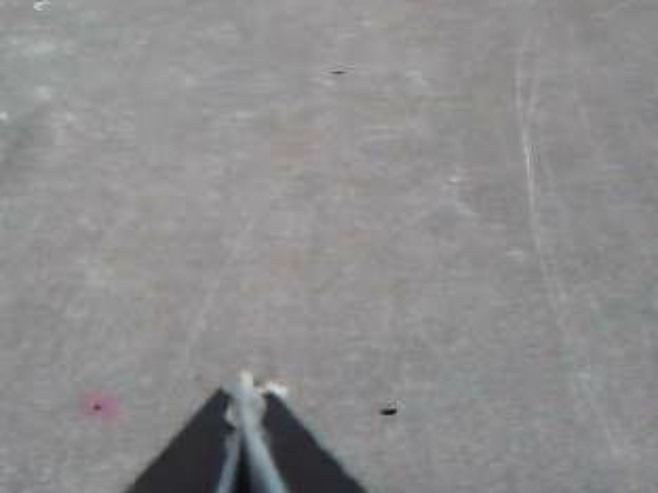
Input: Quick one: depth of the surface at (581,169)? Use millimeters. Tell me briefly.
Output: 425 millimeters from the camera.
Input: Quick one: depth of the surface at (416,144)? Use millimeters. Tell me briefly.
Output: 436 millimeters from the camera.
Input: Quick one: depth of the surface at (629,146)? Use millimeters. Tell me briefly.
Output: 443 millimeters from the camera.
